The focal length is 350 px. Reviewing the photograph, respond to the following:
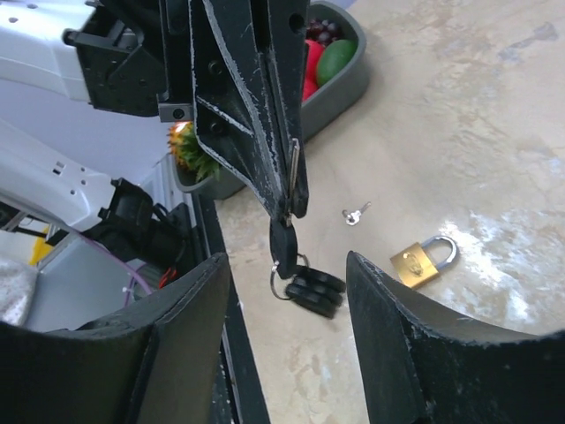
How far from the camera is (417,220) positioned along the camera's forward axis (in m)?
0.348

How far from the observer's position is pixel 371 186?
401mm

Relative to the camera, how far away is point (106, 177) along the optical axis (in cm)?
43.2

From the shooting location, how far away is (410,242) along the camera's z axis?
34.1 centimetres

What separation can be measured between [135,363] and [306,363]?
0.307 m

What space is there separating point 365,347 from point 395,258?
9.16 inches

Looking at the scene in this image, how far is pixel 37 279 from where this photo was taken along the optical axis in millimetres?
827

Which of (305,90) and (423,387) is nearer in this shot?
(423,387)

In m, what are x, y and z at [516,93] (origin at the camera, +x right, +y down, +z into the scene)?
(0.234, -0.127, 0.352)

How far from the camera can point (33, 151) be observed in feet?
1.215

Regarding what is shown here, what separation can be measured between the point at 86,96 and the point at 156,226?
256mm

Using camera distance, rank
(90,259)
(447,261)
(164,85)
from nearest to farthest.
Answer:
(164,85) < (447,261) < (90,259)

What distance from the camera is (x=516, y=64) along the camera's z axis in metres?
0.370

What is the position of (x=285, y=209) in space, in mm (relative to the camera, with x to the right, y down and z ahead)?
(-2, -3, 136)

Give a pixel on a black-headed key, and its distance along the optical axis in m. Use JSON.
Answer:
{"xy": [282, 238], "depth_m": 0.142}

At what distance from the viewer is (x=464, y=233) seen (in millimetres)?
315

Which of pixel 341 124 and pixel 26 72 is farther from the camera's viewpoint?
pixel 341 124

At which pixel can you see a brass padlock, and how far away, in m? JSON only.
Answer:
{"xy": [424, 261], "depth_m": 0.313}

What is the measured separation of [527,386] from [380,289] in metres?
0.059

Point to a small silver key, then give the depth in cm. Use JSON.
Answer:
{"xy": [356, 213], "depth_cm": 39.5}
